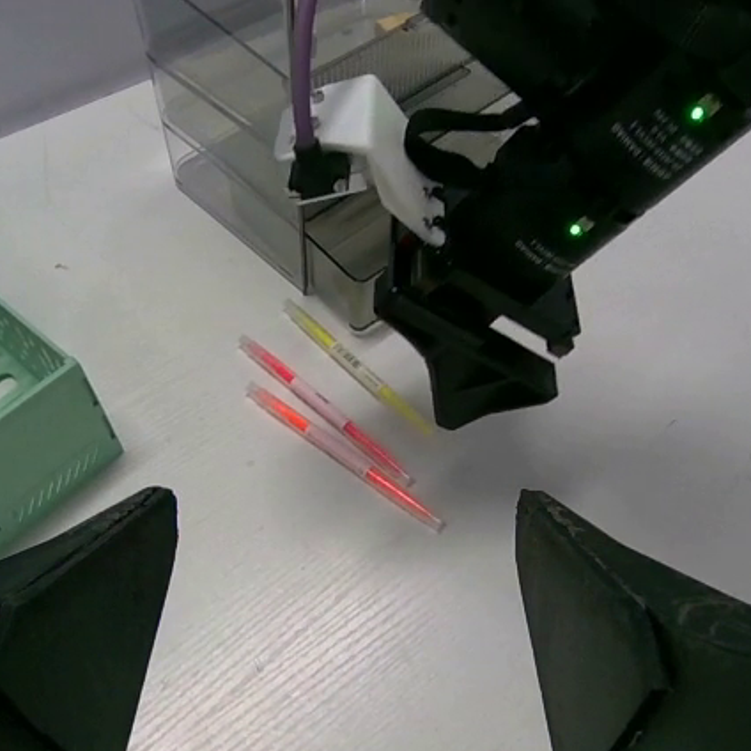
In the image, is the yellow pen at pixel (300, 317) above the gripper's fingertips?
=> yes
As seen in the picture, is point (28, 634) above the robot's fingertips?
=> no
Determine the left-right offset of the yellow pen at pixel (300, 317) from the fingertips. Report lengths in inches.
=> left 1.7 inches
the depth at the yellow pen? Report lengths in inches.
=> 19.1 inches
